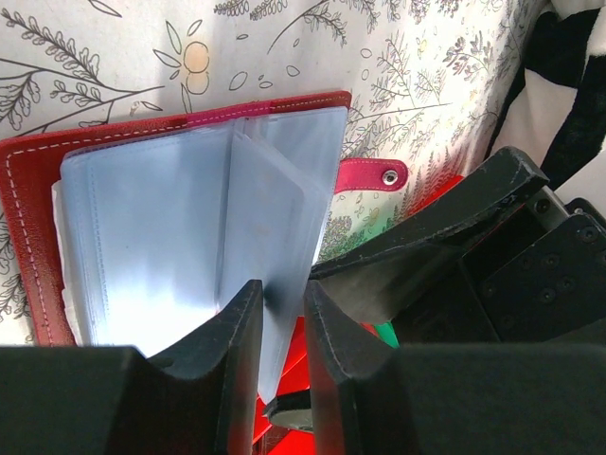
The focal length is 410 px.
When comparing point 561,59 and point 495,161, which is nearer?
point 495,161

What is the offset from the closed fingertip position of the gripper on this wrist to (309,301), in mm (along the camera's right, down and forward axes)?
(8, 2, -27)

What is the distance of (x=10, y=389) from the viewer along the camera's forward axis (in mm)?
31

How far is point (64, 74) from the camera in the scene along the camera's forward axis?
0.351 feet

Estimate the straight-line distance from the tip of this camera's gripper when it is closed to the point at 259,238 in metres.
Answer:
0.02

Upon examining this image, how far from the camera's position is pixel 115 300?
0.467 feet

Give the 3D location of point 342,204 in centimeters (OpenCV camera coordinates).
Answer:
(2.5, -1.5, 26.5)

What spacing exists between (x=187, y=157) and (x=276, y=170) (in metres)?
0.03

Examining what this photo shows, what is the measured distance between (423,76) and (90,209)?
229mm

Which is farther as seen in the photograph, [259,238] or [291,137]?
[291,137]

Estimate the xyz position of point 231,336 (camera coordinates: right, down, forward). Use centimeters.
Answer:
(-1.6, 2.4, 8.9)

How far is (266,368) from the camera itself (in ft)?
0.50

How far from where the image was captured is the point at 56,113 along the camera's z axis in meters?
0.11

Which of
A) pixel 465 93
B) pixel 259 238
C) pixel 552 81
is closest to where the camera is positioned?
pixel 259 238

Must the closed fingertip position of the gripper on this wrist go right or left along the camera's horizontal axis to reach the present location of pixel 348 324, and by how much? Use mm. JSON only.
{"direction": "right", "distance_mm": 18}

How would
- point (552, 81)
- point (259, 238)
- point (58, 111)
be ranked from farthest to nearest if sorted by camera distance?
point (552, 81), point (259, 238), point (58, 111)

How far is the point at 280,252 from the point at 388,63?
14.6 cm

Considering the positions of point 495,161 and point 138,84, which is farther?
point 495,161

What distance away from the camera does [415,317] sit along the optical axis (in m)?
0.20

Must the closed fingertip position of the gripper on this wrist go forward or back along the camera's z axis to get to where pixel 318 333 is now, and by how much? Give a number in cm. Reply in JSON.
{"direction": "back", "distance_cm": 5.5}

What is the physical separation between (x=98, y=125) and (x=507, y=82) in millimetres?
424

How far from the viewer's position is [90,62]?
0.362ft

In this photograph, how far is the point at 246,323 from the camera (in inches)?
3.91

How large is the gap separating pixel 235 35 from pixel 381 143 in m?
0.15

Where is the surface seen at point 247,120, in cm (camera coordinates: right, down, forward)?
(-2.2, -4.2, 16.0)

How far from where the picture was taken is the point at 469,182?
0.17 metres

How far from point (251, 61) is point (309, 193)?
6.3cm
